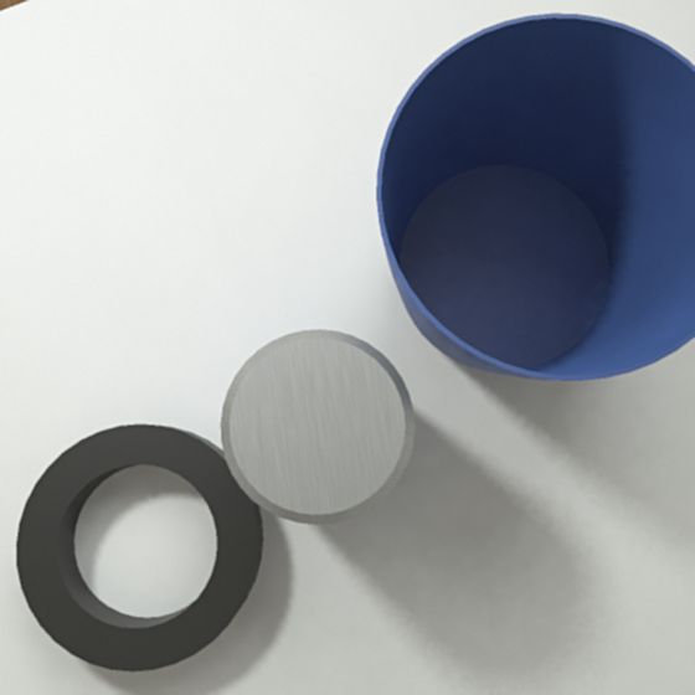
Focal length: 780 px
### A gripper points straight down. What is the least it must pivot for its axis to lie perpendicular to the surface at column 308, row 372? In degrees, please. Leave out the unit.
0

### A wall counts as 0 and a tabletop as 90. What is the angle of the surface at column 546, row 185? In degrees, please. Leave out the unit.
90

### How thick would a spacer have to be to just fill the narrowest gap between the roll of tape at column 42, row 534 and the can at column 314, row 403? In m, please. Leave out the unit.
0.01

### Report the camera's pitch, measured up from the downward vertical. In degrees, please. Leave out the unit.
7

